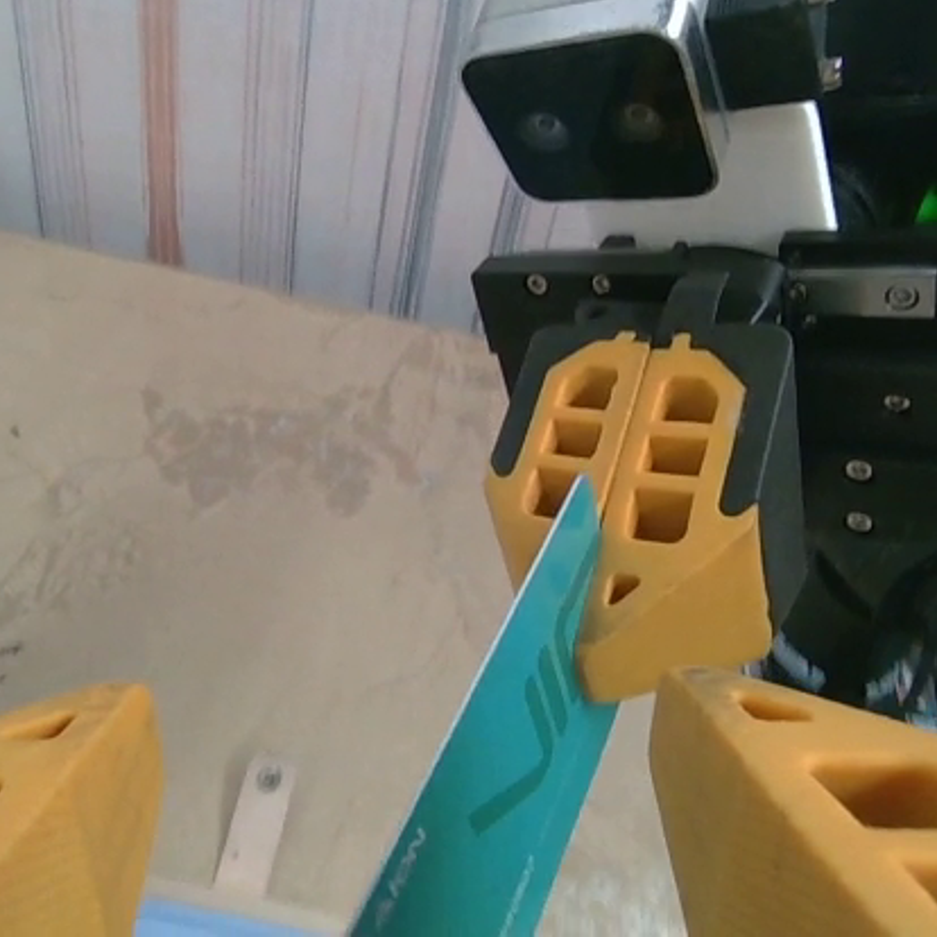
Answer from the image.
1. How far should I advance the hand so its fingertips are level with the teal card, in centimeters?
0.9 cm
2. Give me the side offset to the teal card, measured from the fingertips. Answer in centimeters.
1.0 cm to the right
